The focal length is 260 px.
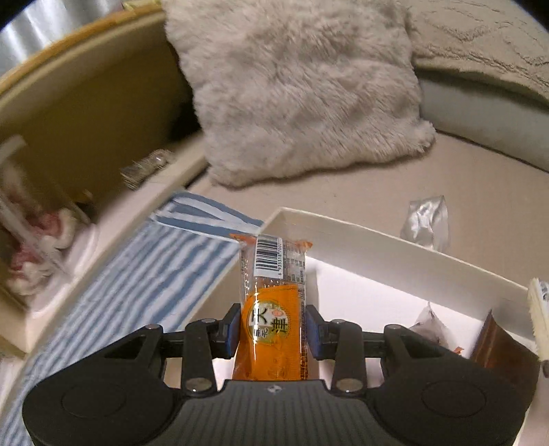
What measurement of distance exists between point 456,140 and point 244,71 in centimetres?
37.6

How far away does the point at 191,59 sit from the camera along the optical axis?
0.257 meters

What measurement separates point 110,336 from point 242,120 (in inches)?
11.25

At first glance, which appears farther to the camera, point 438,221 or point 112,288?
point 112,288

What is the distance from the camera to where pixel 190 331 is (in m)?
0.094

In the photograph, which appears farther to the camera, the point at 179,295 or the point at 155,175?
the point at 155,175

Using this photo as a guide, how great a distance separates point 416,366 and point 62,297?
38.7 centimetres

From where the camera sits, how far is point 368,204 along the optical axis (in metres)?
0.281

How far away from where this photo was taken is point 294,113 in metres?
0.267

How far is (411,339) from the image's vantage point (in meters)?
0.078

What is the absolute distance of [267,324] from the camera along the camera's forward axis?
11.3cm

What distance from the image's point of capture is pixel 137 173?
38.4 cm

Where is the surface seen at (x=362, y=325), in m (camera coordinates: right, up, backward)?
(0.067, -0.057, -0.180)

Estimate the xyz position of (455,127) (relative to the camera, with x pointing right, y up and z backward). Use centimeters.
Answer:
(32.5, 21.9, -33.3)

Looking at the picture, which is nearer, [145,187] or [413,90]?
[413,90]

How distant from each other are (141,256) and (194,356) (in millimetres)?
245

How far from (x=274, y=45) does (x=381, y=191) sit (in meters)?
0.217

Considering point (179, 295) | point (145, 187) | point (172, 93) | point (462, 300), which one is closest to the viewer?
point (462, 300)

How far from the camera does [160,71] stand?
0.479 meters

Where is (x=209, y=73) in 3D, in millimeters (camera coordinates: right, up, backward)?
(-79, 219, -255)

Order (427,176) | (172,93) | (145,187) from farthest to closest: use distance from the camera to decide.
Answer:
1. (172,93)
2. (145,187)
3. (427,176)

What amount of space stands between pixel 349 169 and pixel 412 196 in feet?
0.322

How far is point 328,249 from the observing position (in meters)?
0.211
